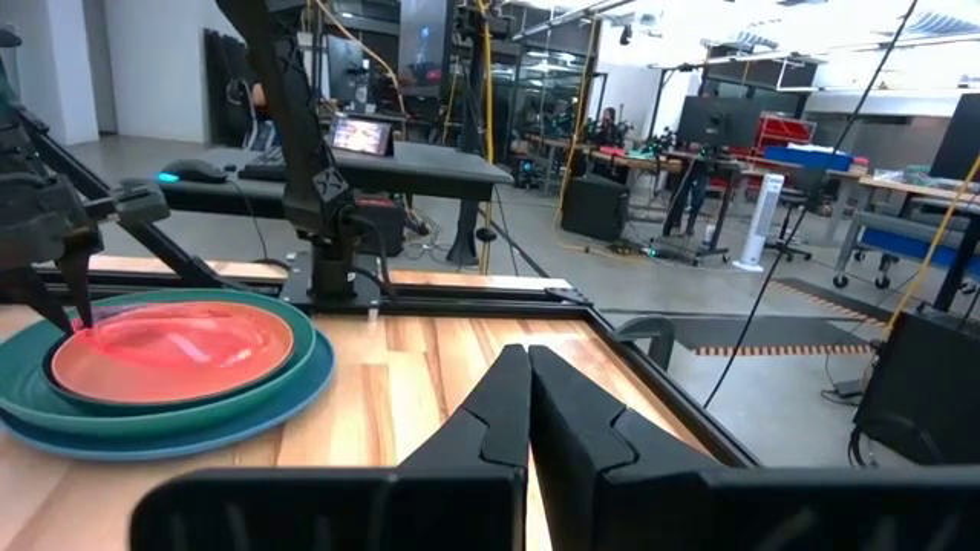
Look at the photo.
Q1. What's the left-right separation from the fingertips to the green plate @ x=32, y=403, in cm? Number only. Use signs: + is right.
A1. -34.0

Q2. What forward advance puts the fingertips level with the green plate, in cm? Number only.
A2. 20.5

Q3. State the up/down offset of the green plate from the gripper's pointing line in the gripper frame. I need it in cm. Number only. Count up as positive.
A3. -15.5

